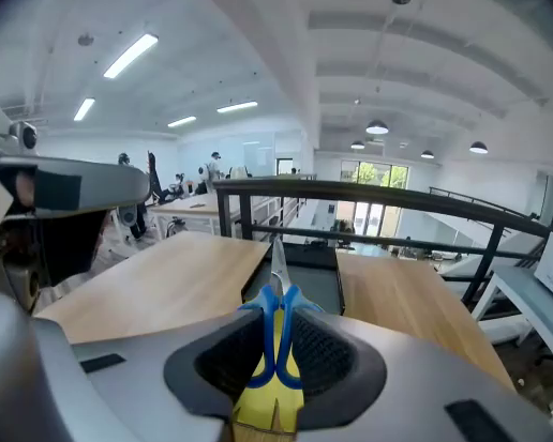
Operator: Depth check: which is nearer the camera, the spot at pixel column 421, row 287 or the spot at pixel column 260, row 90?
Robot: the spot at pixel column 421, row 287
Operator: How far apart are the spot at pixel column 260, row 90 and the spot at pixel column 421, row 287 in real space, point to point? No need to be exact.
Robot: 510cm
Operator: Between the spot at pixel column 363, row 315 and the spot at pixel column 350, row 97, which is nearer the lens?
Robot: the spot at pixel column 363, row 315
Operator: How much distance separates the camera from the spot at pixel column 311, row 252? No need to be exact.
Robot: 45cm
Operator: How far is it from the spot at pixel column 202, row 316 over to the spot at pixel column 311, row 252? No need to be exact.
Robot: 33cm
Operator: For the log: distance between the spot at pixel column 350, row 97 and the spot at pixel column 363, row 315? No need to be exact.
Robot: 538cm
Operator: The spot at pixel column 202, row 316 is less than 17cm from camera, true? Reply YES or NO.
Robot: NO
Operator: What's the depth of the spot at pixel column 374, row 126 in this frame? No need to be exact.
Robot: 289cm
